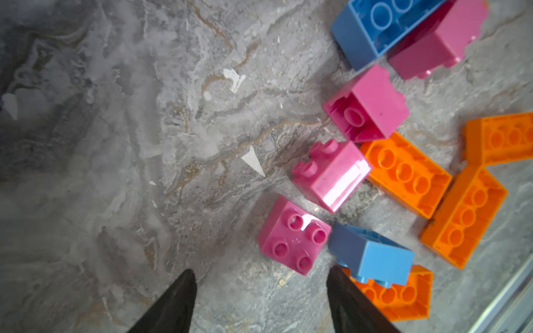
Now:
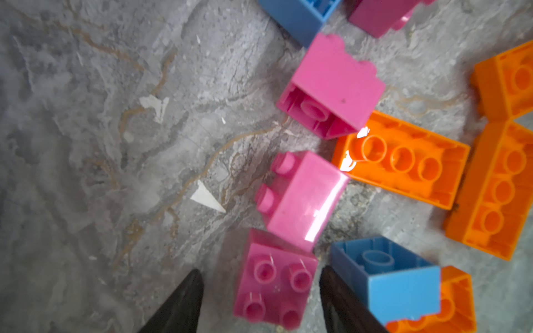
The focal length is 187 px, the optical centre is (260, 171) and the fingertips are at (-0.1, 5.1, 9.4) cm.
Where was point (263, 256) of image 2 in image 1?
[295, 211]
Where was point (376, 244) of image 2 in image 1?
[368, 233]
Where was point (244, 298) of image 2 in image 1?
[273, 240]
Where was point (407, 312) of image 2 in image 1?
[386, 276]
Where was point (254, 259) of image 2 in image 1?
[288, 211]
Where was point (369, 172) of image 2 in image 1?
[379, 175]
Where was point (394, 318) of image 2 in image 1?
[376, 277]
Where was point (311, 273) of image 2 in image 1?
[326, 233]
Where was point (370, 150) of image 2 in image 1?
[383, 159]
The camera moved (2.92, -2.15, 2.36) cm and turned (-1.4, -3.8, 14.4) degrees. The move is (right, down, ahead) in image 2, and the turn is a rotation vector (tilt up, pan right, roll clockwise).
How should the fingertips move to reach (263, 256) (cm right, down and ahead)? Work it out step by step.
Match in image 1: (295, 211)
Lens distortion: small
With the camera's turn undone = (295, 211) rotated by (1.4, 3.8, -14.4) degrees = (316, 195)
Disparity in y = 195 - 256 = -61 px
Pixels from centre = 195 - 171 = 24 px
Depth = (focal length * move down - pixels from centre * move ahead) / disparity = (187 * (-2.15) - 24 * 2.36) / (-61) = (-402.05 - 56.64) / (-61) = -458.69 / (-61) = 7.5 cm
Right of the camera ≈ 0.1 cm
Down from the camera ≈ 3.2 cm
Offset = (right, down, depth) - fingertips = (0.1, 3.2, 7.5) - (-0.1, 5.1, 9.4) = (0.2, -1.9, -1.9) cm
Is that point where the fingertips would close? no
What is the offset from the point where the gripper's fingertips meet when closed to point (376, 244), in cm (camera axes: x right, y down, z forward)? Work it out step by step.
Match in image 1: (368, 233)
Lens distortion: small
With the camera's turn undone = (368, 233) rotated by (1.4, 3.8, -14.4) degrees = (397, 199)
Disparity in y = 199 - 244 = -45 px
Pixels from centre = 199 - 171 = 28 px
Depth = (focal length * move down - pixels from centre * move ahead) / disparity = (187 * (-2.15) - 28 * 2.36) / (-45) = (-402.05 - 66.08) / (-45) = -468.13 / (-45) = 10.4 cm
Right of the camera ≈ 6.4 cm
Down from the camera ≈ 3.8 cm
Offset = (right, down, depth) - fingertips = (6.4, 3.8, 10.4) - (-0.1, 5.1, 9.4) = (6.5, -1.3, 1.0) cm
Is that point where the fingertips would close? no
